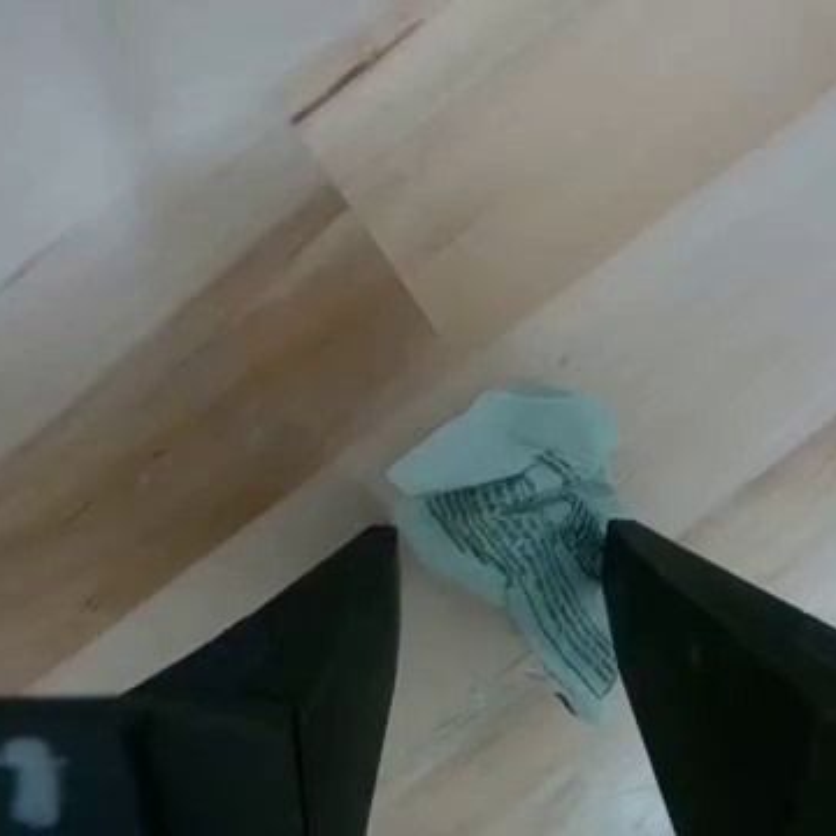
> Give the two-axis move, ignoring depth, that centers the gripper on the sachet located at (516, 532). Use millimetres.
Right by 1 millimetre / up by 6 millimetres
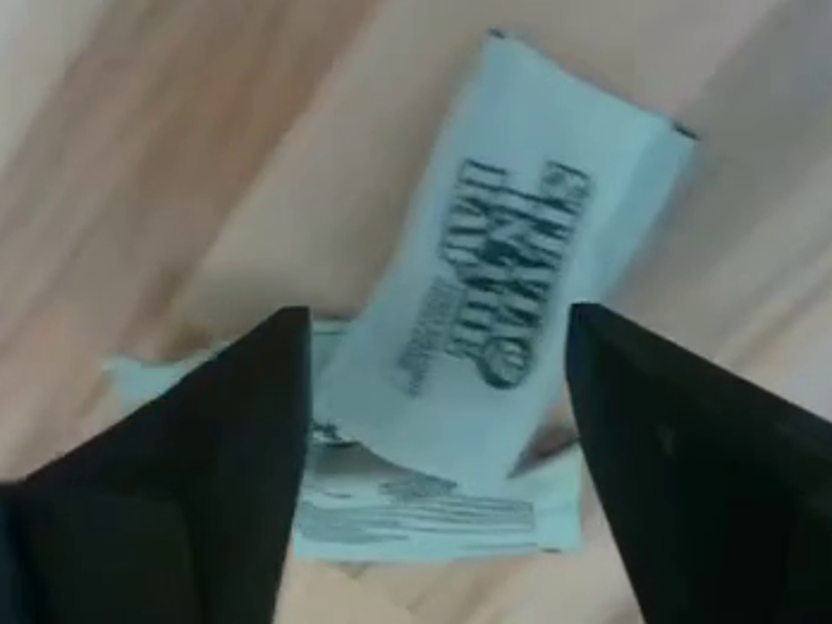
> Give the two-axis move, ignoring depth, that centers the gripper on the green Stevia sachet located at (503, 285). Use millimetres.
Right by 8 millimetres / up by 6 millimetres
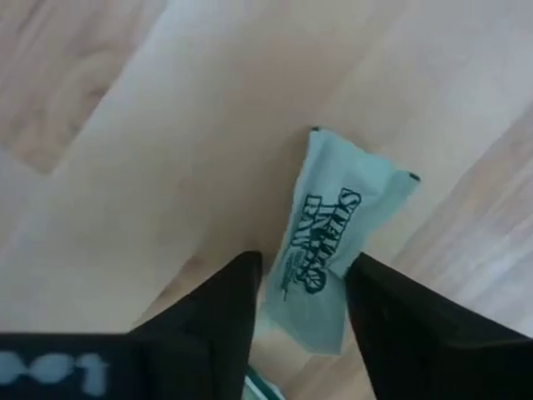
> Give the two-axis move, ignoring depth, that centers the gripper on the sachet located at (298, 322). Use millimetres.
Left by 2 millimetres / down by 8 millimetres
